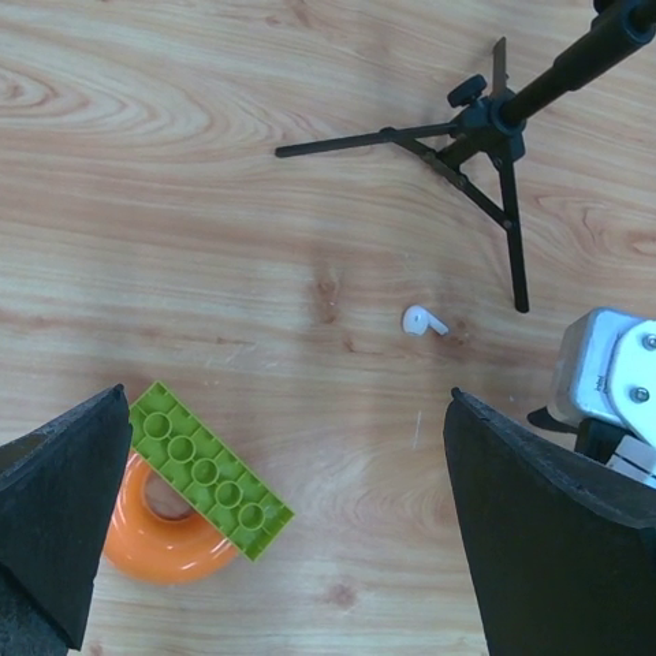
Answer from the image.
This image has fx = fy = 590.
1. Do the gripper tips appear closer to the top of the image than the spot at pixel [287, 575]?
Yes.
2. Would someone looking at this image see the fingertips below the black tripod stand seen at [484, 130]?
Yes.
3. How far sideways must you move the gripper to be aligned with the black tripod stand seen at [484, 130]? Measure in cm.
That's 10 cm to the right.
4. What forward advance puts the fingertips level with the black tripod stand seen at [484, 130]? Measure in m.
About 0.20 m along the axis.
